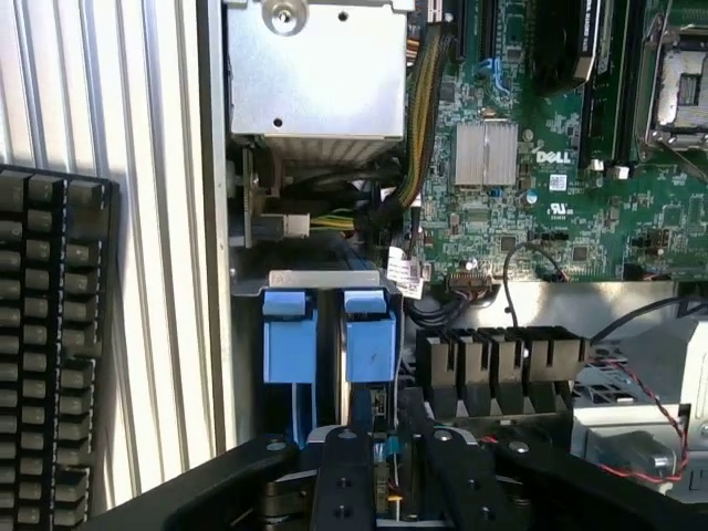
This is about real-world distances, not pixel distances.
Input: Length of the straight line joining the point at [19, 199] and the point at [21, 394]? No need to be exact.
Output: Approximately 5 inches.
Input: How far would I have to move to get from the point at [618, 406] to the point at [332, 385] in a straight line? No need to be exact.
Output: Approximately 7 inches.
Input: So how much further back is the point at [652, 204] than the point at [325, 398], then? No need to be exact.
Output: Approximately 4 inches.
